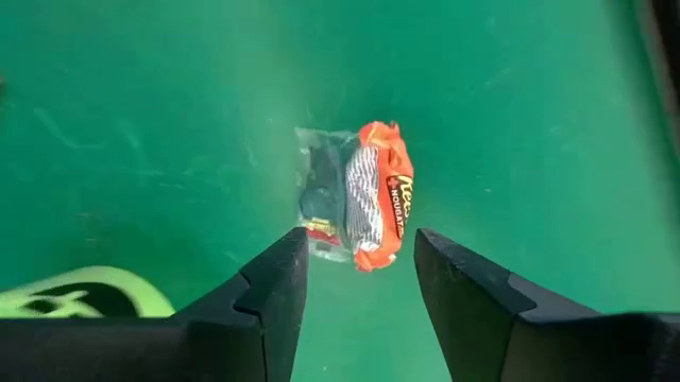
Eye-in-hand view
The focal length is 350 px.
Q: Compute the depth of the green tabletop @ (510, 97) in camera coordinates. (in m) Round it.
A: Its depth is about 0.17 metres.
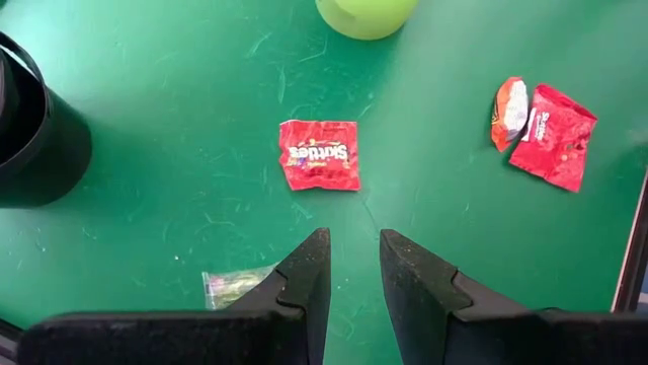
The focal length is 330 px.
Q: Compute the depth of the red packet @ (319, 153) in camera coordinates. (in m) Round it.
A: Its depth is about 0.32 metres.
